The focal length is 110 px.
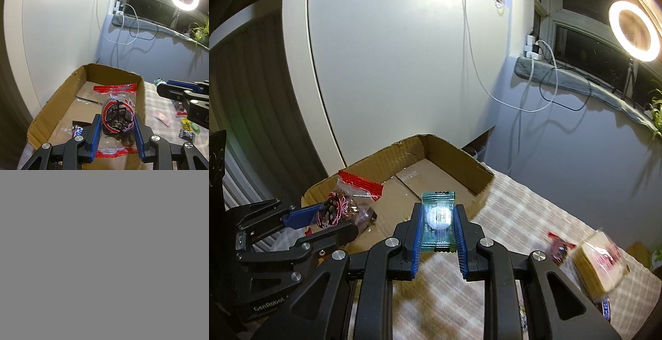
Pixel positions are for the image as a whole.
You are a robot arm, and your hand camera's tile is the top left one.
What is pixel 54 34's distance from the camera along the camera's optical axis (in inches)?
8.86

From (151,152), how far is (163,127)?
0.216 metres

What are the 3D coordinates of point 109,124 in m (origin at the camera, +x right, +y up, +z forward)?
(0.004, -0.038, 0.103)

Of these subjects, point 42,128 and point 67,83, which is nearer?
point 42,128

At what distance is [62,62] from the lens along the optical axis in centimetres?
30.3

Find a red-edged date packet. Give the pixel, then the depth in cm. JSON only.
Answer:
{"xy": [117, 118], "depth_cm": 10.5}

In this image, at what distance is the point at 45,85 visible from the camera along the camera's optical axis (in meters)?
0.241

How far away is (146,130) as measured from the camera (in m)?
0.084

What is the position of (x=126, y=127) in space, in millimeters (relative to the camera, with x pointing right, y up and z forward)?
(21, -40, 101)

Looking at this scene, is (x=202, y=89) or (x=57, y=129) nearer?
(x=202, y=89)

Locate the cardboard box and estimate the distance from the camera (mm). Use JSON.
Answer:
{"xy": [49, 112], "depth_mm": 190}

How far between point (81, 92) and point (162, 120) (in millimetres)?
227

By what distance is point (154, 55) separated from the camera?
2.303ft

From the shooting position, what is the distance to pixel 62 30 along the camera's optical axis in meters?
0.253

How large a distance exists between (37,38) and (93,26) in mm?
357

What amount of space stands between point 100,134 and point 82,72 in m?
0.233

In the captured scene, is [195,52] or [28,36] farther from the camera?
[195,52]

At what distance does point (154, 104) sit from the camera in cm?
29.7

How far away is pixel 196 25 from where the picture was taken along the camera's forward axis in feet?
1.970
